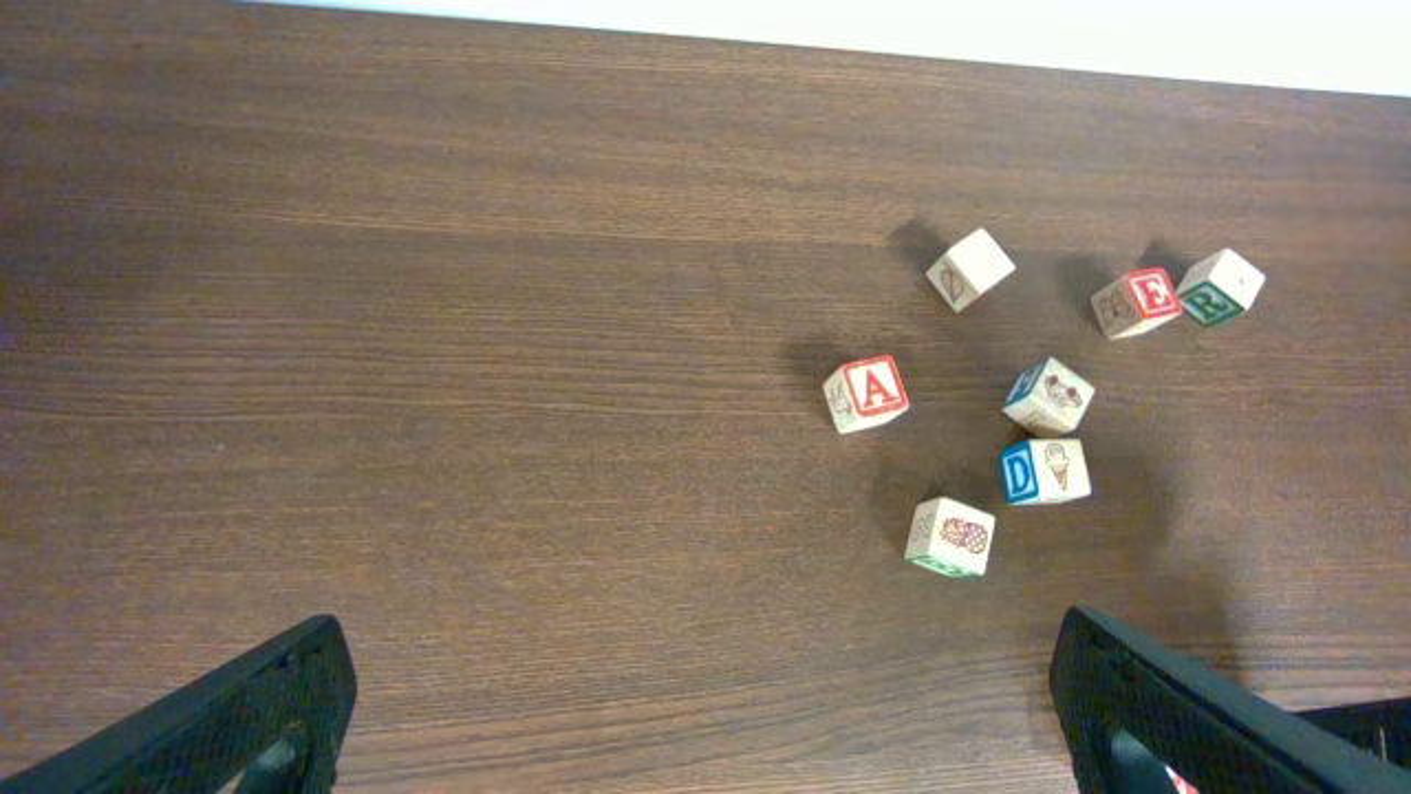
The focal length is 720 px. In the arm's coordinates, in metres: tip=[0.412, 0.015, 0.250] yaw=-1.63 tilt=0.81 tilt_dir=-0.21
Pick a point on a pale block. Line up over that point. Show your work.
Pale block: pixel (953, 528)
Going straight down, the gripper lands at: (619, 652)
Offset right in the picture ≈ 0.161 m
Offset up in the picture ≈ 0.059 m
Picture right, in the arm's axes = (cos(yaw), sin(yaw)) = (cos(-1.63), sin(-1.63)) = (-0.059, -0.998)
Picture up, in the arm's axes = (-sin(yaw), cos(yaw)) = (0.998, -0.059)
Move = offset right · picture right + offset up · picture up = 0.161 · (-0.059, -0.998) + 0.059 · (0.998, -0.059) = (0.049, -0.164) m
Goal = tip + move = (0.412, 0.015) + (0.049, -0.164) = (0.461, -0.149) m
Length of the move = √(0.049² + (-0.164)²) = 0.171 m
Lined up before moving (within 0.02 m)? 0.171 ≥ 0.02, so no
